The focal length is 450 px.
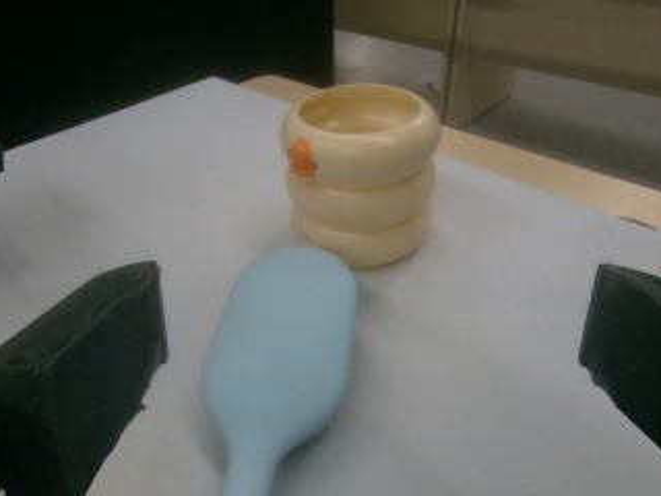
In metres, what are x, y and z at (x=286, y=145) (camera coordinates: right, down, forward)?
(-0.028, -0.064, 0.280)

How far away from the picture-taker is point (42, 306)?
12.05 inches

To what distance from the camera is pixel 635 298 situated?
0.245 ft

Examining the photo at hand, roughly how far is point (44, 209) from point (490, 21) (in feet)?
5.33

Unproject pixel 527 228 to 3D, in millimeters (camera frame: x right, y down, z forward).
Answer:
(151, -15, 344)

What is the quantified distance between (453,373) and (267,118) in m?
0.37

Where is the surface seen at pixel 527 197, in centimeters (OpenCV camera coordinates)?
(16.5, -4.2, 37.6)

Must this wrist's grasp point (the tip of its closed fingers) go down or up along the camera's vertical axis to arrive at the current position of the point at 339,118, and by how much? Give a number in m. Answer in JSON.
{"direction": "up", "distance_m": 0.101}

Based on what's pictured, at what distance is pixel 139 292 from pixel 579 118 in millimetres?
2295

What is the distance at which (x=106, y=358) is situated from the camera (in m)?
0.07

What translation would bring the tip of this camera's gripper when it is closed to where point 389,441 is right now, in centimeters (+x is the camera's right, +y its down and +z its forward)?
(2.0, 8.9, 10.8)

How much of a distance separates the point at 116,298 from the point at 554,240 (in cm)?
32.7

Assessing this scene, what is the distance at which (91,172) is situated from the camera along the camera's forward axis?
17.50 inches

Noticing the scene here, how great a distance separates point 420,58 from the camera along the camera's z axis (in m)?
2.57

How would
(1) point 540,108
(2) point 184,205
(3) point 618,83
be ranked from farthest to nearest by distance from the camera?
(1) point 540,108
(3) point 618,83
(2) point 184,205

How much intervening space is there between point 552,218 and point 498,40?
4.884 ft

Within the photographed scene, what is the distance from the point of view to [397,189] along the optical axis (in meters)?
0.28

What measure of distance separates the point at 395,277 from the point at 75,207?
0.29 metres

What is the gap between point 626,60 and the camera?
1357 mm

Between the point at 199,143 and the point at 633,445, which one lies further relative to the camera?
the point at 199,143

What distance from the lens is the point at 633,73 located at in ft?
4.47

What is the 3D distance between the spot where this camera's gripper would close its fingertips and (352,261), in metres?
0.19

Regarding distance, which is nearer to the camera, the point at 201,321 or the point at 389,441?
the point at 389,441

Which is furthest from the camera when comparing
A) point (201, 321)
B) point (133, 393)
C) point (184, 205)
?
point (184, 205)

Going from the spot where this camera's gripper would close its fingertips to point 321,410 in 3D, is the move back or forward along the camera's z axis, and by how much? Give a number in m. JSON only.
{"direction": "forward", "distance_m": 0.085}

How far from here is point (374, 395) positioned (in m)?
0.24

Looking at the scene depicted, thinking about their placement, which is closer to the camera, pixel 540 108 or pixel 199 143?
pixel 199 143
